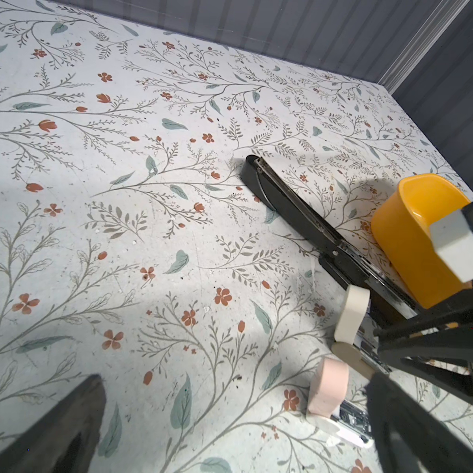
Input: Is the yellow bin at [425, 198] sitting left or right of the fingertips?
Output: Right.
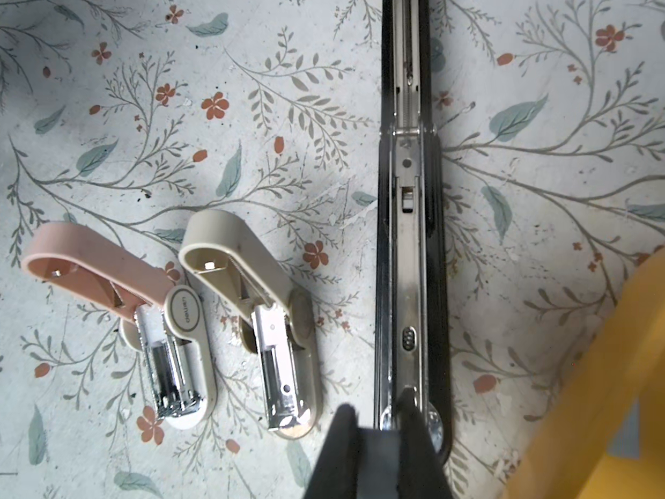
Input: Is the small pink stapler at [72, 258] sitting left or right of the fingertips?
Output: Left.
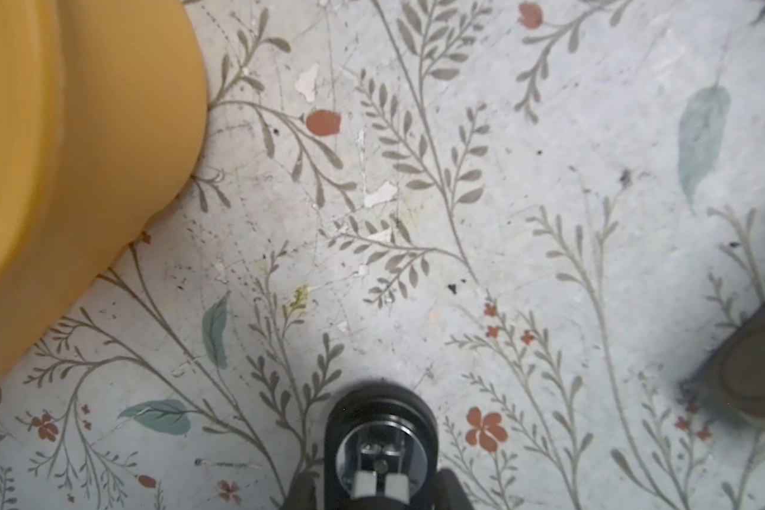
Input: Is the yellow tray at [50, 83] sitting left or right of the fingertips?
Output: Left.
